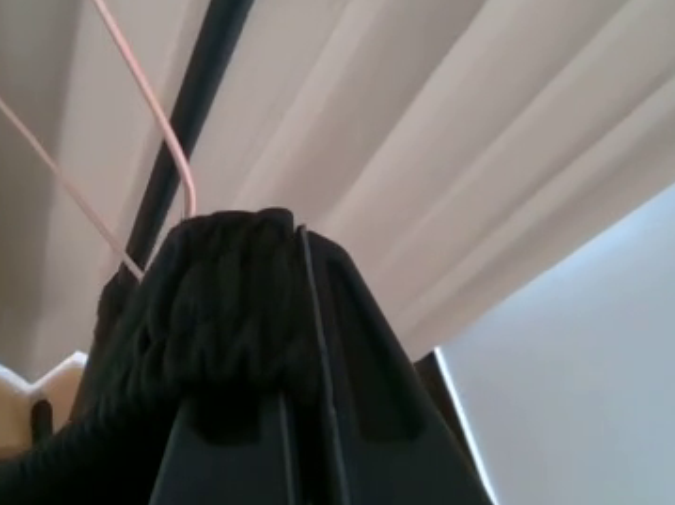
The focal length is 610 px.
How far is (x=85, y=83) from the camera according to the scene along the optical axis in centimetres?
54.4

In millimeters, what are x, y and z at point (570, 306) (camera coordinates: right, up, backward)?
(442, -107, -1255)

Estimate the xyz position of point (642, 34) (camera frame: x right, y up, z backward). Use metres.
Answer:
(0.352, 0.256, -0.787)

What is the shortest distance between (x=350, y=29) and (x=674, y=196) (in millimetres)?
756

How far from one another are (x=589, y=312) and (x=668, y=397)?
198mm

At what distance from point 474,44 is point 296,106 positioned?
199 millimetres

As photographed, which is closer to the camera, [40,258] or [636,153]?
[40,258]

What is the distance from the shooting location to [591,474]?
3.886ft

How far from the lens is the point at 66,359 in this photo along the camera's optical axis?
3.683 ft

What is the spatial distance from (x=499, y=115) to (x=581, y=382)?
634mm

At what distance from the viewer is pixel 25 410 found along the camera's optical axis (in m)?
1.10

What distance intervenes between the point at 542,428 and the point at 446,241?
47.5cm

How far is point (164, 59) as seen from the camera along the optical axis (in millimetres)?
613

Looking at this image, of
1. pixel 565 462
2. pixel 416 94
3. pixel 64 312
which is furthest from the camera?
pixel 565 462

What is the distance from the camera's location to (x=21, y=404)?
1.11 m

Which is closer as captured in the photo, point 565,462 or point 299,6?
point 299,6

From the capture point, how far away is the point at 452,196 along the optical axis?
3.135ft

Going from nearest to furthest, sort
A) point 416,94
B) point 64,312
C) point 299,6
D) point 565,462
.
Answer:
point 299,6, point 416,94, point 64,312, point 565,462

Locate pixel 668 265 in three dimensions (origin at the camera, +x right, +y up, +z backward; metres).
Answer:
(0.546, -0.024, -1.113)

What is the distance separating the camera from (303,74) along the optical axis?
63.3 centimetres

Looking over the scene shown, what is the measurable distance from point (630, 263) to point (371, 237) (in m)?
0.50

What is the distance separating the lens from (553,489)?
124.4 cm

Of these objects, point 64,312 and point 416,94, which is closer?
point 416,94
